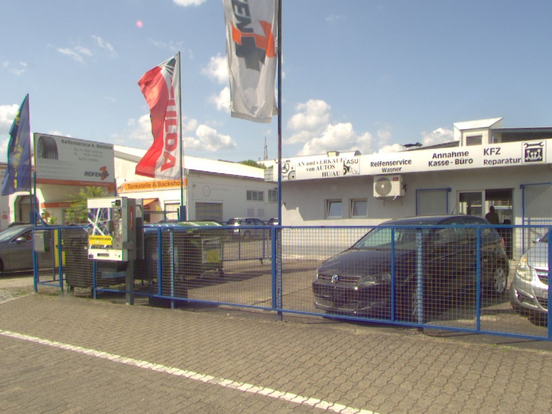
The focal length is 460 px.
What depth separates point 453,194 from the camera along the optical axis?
1394 centimetres

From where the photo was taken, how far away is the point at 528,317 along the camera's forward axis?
6.11 metres

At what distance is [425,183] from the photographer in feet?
47.3

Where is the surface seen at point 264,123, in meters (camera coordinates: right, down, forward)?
(-0.14, -1.05, 6.08)

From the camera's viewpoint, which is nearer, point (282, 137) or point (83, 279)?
point (282, 137)

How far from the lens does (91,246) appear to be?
26.5 ft

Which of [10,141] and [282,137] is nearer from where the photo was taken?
[282,137]

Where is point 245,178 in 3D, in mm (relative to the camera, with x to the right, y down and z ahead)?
(-2305, -2099, 34868)

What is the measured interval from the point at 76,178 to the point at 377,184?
8885mm

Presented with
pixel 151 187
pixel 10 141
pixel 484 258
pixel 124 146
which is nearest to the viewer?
pixel 484 258

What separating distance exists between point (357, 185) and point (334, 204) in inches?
159

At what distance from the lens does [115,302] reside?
861cm

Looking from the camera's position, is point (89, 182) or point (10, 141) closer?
point (89, 182)

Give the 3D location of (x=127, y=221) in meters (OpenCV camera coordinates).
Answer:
(-2.44, 0.24, 7.69)

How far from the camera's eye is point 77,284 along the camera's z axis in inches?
351

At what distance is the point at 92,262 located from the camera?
869 cm

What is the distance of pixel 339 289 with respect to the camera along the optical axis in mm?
6250

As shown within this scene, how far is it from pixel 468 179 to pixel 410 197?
187cm

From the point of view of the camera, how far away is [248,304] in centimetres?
795

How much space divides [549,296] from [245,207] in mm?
30630

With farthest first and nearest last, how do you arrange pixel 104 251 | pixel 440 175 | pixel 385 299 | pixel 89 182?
pixel 440 175
pixel 89 182
pixel 104 251
pixel 385 299

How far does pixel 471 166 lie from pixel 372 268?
861 cm

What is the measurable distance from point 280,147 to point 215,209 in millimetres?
26714
